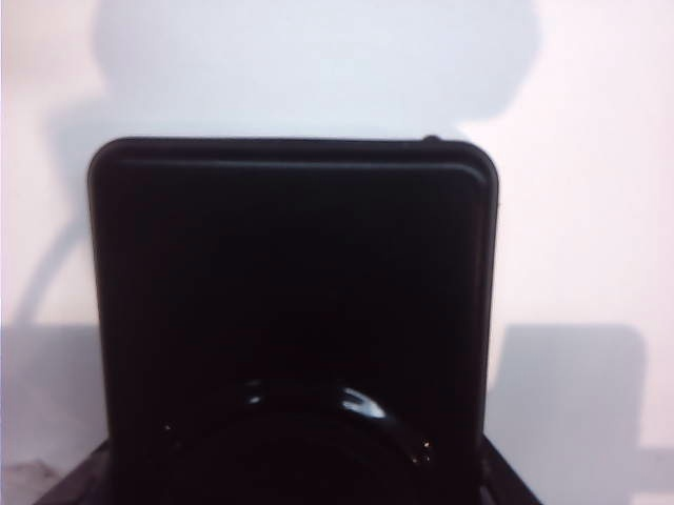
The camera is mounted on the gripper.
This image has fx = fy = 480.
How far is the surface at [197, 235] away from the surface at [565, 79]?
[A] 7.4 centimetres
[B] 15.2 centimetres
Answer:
A
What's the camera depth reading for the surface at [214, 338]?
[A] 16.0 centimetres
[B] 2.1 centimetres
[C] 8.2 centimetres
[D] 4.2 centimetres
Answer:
C
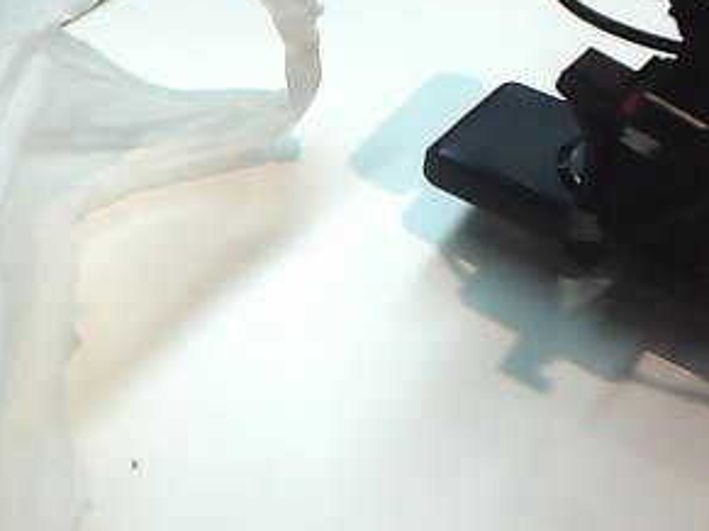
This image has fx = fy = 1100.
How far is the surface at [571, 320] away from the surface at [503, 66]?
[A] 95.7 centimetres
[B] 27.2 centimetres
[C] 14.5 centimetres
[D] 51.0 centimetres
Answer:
C
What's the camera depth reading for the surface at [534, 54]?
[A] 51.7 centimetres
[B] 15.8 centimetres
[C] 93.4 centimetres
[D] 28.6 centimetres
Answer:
A
